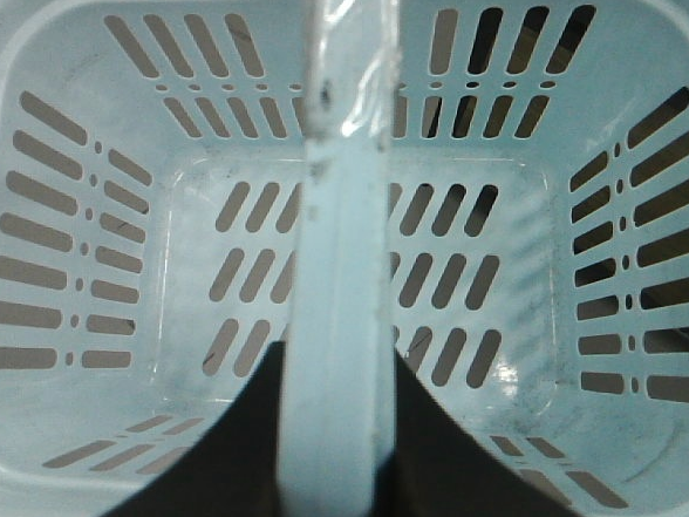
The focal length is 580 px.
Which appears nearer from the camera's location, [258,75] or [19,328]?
[19,328]

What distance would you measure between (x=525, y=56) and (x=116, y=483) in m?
0.233

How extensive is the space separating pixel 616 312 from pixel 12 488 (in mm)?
244

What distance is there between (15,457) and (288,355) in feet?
0.562

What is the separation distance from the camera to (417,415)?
0.087 metres

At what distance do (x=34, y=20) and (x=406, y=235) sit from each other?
20.8 cm

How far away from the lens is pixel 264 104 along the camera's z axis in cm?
30.0

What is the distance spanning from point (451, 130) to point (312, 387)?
26.5 cm

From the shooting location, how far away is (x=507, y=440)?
28.4 cm

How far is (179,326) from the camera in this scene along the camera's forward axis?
331 mm

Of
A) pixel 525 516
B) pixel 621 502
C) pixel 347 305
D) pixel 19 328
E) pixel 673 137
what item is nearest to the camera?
pixel 525 516

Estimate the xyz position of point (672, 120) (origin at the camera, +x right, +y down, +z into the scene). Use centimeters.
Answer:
(12.3, -5.2, 22.1)

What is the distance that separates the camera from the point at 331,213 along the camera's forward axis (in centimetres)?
8.7

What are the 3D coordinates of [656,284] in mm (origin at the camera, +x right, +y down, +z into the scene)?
(123, 10, 234)

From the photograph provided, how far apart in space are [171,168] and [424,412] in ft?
0.947

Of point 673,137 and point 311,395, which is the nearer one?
point 311,395

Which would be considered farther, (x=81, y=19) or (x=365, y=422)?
(x=81, y=19)

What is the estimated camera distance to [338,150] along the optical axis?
0.293 feet

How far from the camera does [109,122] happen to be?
0.924ft

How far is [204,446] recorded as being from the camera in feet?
0.261

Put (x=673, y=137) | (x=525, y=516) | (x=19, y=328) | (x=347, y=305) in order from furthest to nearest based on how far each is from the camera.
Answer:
(x=19, y=328) → (x=673, y=137) → (x=347, y=305) → (x=525, y=516)

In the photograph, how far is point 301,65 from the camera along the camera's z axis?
0.863 ft

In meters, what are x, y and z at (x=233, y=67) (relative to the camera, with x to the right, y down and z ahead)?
(-0.052, -0.090, 0.268)
